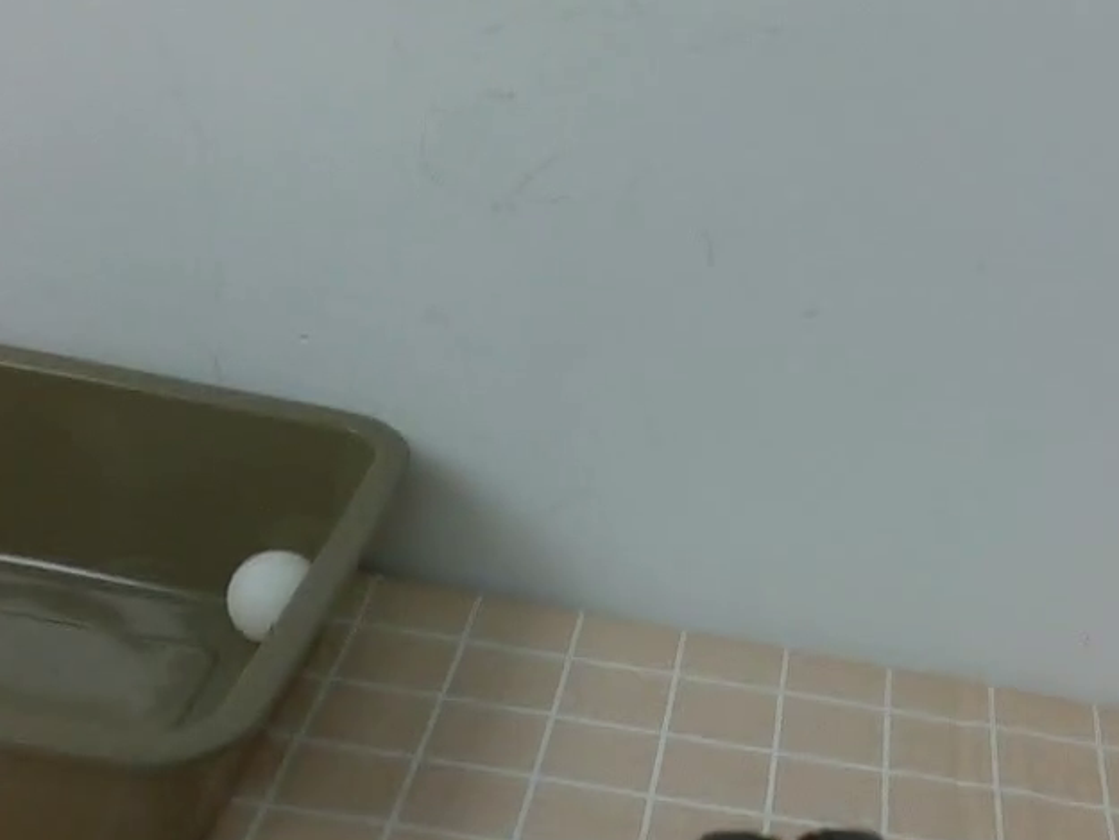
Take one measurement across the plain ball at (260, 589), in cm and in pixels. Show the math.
Physical size ~ 3.8 cm
Endpoints: (236, 629), (284, 551)
Apparent size = sqrt((284 - 236)**2 + (629 - 551)**2) = 92 px
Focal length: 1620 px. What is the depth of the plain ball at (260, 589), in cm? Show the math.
Distance = focal length * physical size / apparent size = 1620 * 3.8 / 92 = 66.9 cm
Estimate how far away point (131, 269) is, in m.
0.70
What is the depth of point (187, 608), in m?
0.71
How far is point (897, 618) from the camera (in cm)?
74.6
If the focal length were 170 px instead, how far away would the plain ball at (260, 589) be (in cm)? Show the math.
Distance = focal length * physical size / apparent size = 170 * 3.8 / 92 = 7.0 cm
